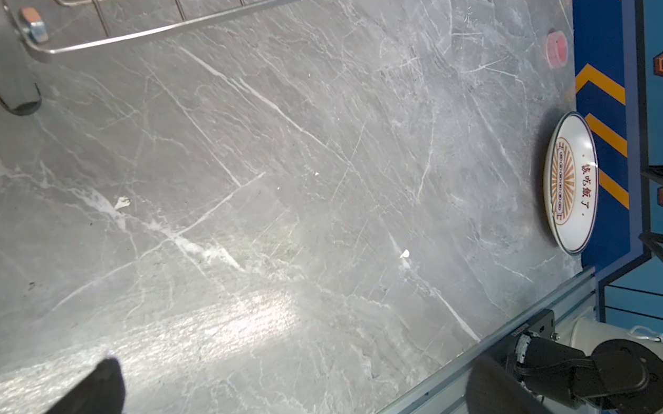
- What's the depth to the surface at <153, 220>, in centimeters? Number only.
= 19.5
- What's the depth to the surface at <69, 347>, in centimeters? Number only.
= 17.4
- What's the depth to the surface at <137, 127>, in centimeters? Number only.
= 18.6
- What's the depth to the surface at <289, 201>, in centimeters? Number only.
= 25.6
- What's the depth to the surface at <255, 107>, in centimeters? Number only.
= 23.3
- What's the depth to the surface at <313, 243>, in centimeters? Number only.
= 27.3
